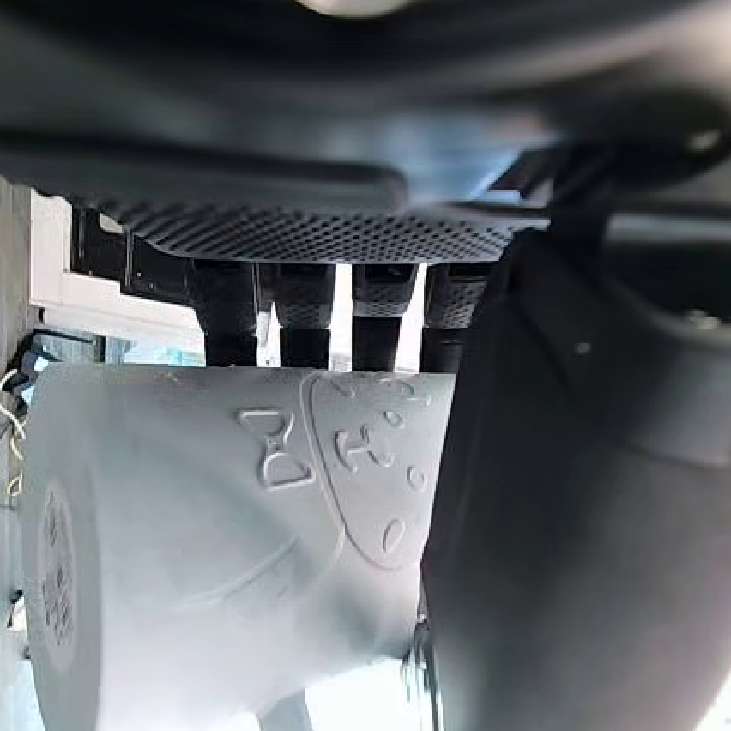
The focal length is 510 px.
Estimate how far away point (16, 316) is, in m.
1.480
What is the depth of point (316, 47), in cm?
4.1
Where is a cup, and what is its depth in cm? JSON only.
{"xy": [218, 555], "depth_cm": 7.5}
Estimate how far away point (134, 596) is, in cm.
7.1
